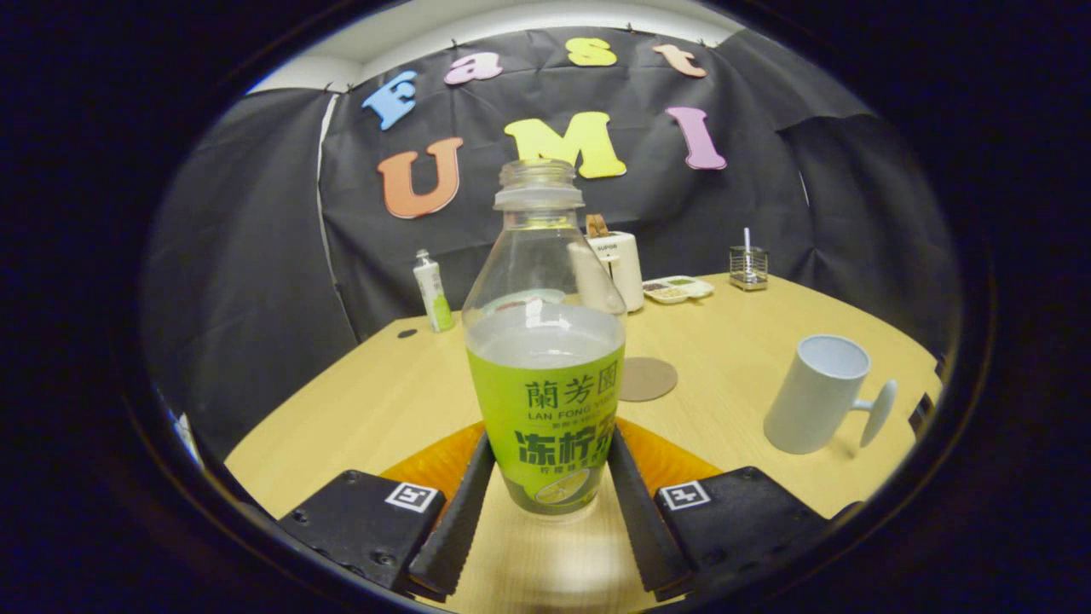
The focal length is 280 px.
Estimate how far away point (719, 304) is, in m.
0.507
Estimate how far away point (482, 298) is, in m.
0.095
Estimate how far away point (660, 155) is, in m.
0.656
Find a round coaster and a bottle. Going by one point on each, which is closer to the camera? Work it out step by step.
Round coaster: at (649, 376), depth ≈ 30.6 cm
Bottle: at (543, 309), depth ≈ 9.0 cm
Compare the depths: 9.0 < 30.6
Answer: bottle
